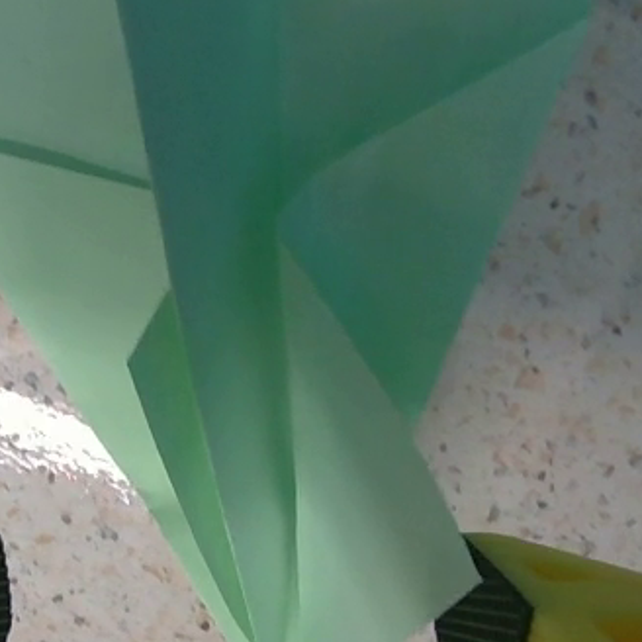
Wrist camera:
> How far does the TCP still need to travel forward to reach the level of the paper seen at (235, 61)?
Looks like 4.8 centimetres.
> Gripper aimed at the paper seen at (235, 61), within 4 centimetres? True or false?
False
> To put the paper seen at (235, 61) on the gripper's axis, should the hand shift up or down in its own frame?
Shift up.
